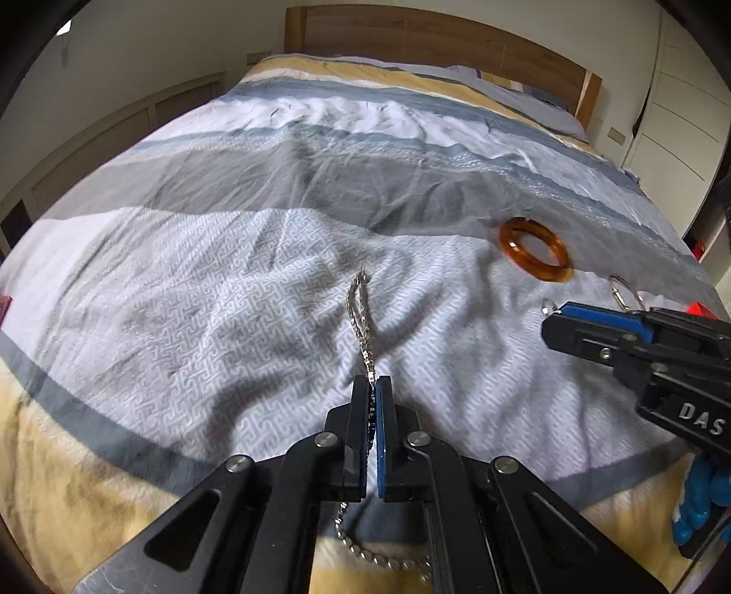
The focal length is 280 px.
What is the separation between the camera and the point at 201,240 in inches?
7.11

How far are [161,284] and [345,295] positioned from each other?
12.7cm

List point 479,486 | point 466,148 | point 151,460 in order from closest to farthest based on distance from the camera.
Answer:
point 479,486, point 151,460, point 466,148

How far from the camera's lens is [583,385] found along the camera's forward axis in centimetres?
13.9

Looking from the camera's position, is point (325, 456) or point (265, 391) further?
point (265, 391)

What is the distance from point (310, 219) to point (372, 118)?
0.382 metres

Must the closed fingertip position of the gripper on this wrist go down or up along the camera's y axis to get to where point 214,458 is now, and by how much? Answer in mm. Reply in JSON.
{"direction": "down", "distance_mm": 30}

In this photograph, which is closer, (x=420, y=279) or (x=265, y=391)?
(x=265, y=391)

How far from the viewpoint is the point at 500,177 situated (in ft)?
1.027

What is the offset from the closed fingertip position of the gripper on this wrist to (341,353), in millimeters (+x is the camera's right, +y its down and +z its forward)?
(-14, -14, 8)

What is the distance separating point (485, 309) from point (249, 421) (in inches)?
5.80

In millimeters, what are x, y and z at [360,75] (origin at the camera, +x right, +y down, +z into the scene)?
(-43, -932, 825)

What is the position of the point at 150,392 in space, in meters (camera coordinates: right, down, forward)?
(-0.114, 0.042, 0.108)

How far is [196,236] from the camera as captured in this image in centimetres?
18.3

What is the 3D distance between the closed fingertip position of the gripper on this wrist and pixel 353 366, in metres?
0.012

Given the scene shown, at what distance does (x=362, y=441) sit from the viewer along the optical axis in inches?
3.14

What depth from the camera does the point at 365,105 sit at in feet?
1.723

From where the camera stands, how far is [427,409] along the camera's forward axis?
0.125 meters

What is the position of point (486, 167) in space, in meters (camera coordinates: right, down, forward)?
(0.160, -0.200, 0.330)

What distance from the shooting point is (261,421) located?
112 millimetres

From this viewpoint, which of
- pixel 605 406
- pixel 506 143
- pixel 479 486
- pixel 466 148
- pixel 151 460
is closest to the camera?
pixel 479 486

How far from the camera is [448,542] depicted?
0.042 meters

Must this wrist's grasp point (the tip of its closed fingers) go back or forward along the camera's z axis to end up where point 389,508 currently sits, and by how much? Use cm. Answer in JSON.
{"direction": "back", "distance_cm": 3.5}

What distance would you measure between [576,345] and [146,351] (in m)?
0.224

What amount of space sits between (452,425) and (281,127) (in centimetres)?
44.9

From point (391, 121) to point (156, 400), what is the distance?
0.534 m

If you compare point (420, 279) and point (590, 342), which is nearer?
point (590, 342)
